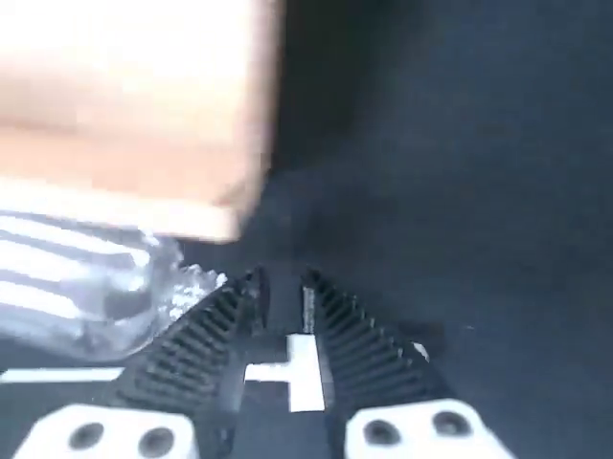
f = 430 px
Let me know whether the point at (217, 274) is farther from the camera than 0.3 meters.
No
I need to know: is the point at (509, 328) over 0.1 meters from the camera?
Yes
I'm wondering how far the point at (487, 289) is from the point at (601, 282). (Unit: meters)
Roughly 0.034 meters
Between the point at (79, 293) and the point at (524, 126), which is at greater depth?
The point at (79, 293)
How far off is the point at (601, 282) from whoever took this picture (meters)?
Roughly 0.135 meters
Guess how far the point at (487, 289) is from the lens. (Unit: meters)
Roughly 0.138 meters
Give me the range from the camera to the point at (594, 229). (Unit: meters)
Roughly 0.130 meters
